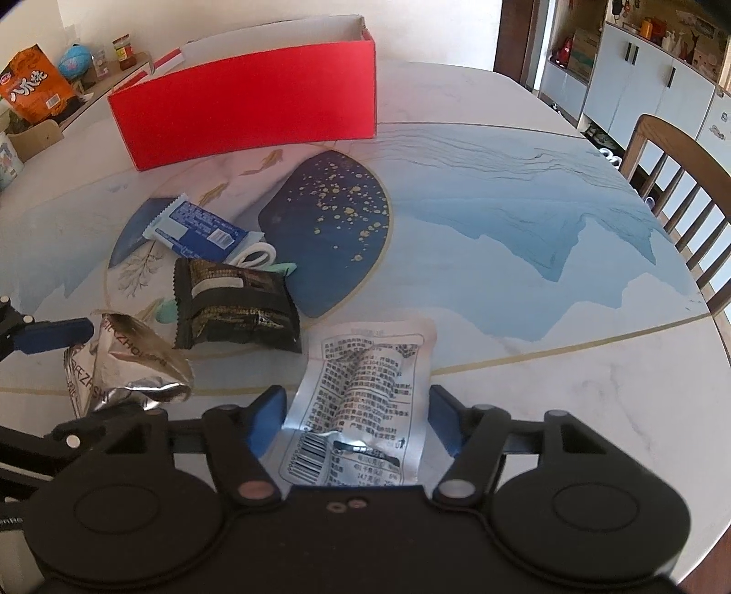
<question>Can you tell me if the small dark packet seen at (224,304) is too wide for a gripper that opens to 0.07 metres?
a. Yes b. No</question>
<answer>b.</answer>
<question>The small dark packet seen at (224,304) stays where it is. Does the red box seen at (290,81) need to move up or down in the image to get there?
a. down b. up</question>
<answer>a.</answer>
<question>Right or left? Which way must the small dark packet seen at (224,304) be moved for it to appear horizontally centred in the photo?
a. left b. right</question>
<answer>b.</answer>
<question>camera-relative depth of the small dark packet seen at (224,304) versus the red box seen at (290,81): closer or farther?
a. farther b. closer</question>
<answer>b.</answer>
